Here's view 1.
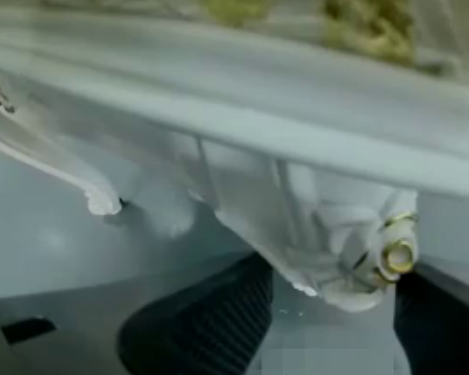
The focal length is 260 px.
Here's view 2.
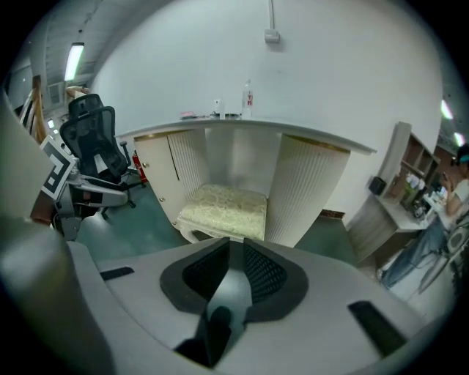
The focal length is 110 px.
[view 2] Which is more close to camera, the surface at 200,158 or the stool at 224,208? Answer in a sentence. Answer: The stool at 224,208 sits closer.
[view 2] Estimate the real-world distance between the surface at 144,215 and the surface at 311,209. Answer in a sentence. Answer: I get 127.6 cm.
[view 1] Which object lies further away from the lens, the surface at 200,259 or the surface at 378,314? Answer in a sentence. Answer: It would be the surface at 200,259.
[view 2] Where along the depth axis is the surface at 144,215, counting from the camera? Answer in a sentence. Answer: It's about 86.2 cm away.
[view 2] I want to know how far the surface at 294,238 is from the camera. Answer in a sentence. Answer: It's roughly 51.8 cm from the lens.
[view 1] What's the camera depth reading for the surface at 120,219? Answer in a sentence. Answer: I'd estimate 48.1 cm.
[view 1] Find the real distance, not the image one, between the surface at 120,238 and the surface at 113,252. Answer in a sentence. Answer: It's about 2.6 cm.
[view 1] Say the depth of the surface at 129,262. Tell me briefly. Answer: Approximately 45.3 cm.
